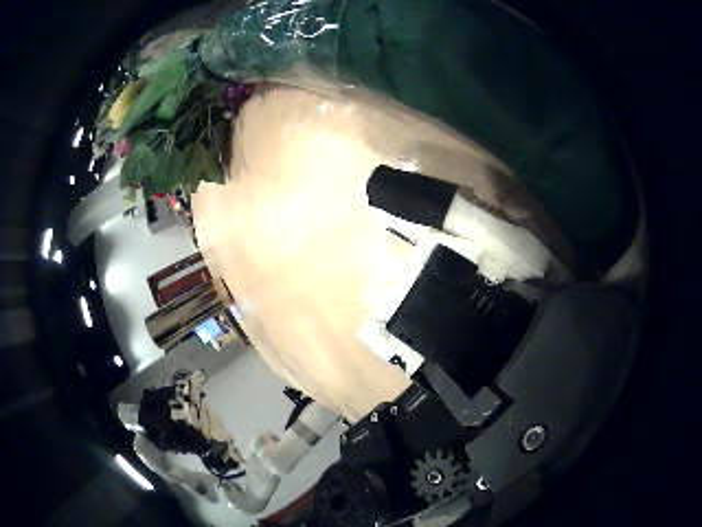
depth reading for the point at (235, 279) - 32.7 centimetres
depth reading for the point at (393, 394) - 13.7 centimetres
depth reading for the point at (292, 378) - 47.6 centimetres
depth reading for the point at (312, 378) - 29.3 centimetres
depth reading for the point at (310, 337) - 18.7 centimetres
depth reading for the point at (332, 214) - 9.0 centimetres
